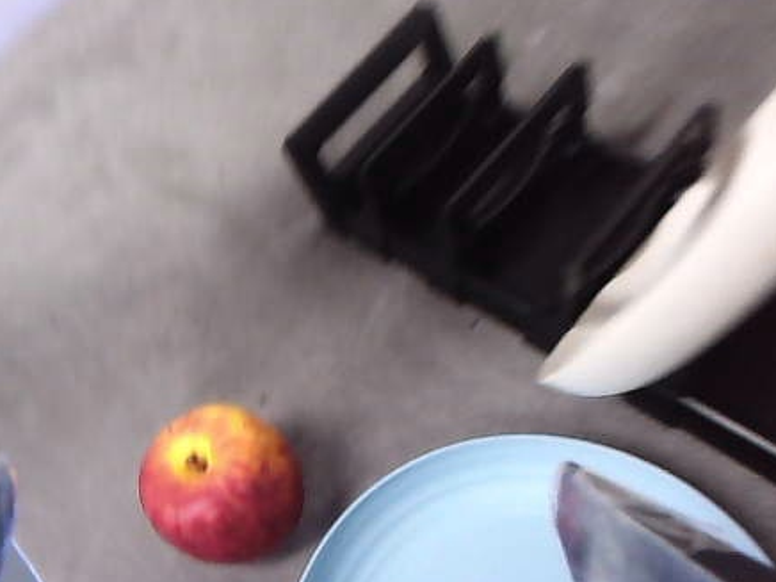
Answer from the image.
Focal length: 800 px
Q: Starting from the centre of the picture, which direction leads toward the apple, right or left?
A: Left.
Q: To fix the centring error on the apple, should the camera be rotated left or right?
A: Left.
